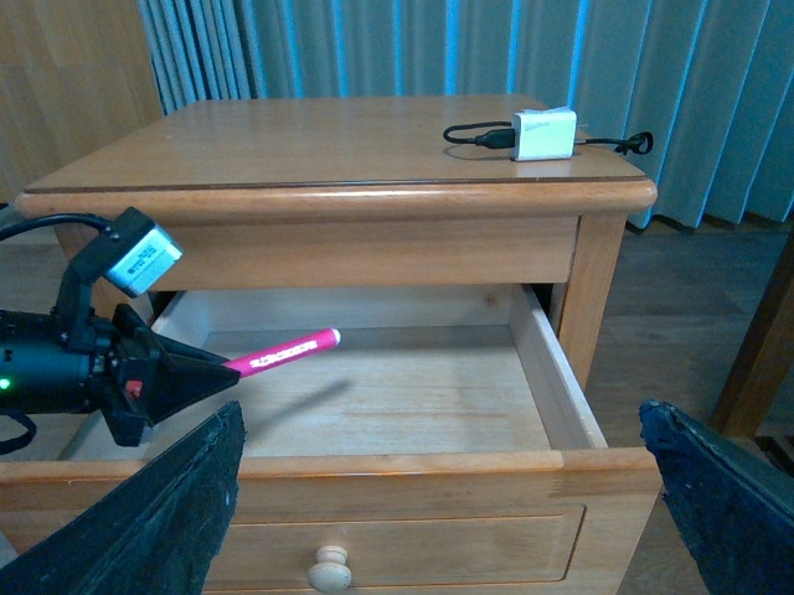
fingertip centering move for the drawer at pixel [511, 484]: Right 5.2 centimetres, down 14.2 centimetres.
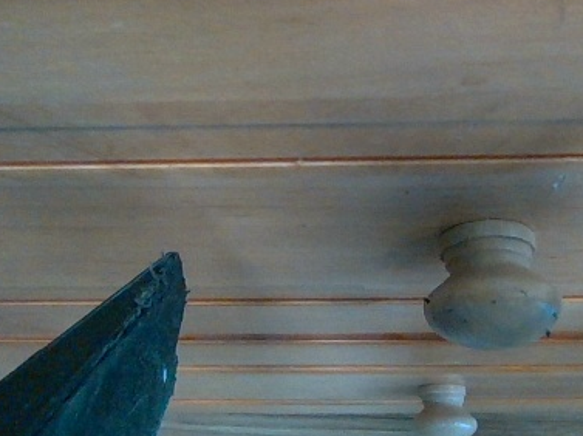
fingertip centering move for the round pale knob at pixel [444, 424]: Right 1.8 centimetres, down 14.2 centimetres.
